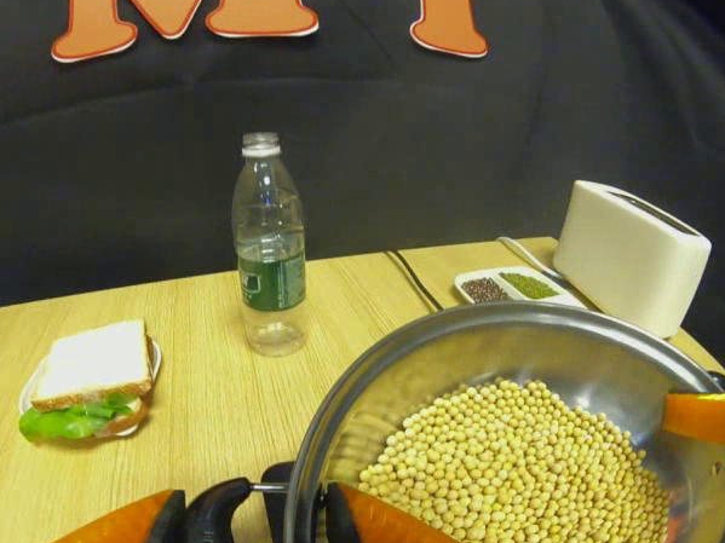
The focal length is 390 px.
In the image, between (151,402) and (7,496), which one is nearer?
(7,496)

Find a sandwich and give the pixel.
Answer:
[86, 379]

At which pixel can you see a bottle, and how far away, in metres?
[270,246], 0.241 metres

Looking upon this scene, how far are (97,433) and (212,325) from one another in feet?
0.498

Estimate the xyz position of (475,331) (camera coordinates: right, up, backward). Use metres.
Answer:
(0.066, -0.037, -0.213)

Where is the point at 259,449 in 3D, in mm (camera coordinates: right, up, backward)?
(-57, -121, -203)

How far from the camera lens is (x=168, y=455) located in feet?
0.605

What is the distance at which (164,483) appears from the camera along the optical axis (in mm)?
166

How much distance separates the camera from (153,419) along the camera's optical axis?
8.20 inches

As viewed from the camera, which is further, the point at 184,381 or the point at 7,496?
the point at 184,381

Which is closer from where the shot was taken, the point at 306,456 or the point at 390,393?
the point at 306,456

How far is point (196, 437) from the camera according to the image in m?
0.202

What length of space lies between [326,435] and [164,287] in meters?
0.304

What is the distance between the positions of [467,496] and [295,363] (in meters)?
0.170

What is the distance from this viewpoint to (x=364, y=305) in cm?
36.7

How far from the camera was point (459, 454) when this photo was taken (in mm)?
179

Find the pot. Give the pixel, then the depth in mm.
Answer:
[518,354], 229 mm

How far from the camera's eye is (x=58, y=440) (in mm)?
170

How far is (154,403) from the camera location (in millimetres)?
221

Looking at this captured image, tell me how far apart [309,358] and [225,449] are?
0.107 meters
